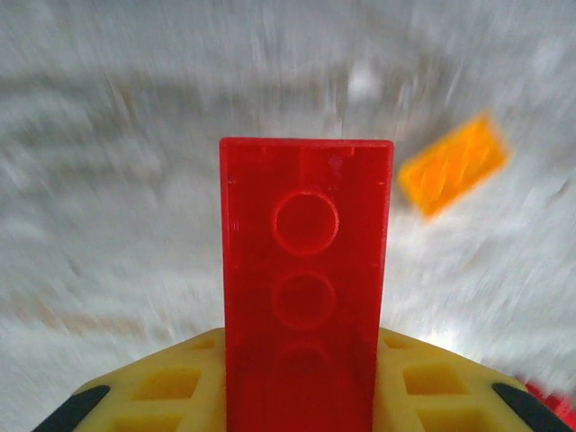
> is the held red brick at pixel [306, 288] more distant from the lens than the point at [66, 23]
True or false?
False
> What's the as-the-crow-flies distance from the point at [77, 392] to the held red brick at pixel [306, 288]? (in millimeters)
45 millimeters
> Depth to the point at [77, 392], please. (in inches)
2.4 inches
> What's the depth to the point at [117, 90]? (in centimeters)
18.8 centimeters
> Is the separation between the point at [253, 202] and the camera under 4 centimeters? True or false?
False
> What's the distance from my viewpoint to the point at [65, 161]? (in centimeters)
18.2 centimeters
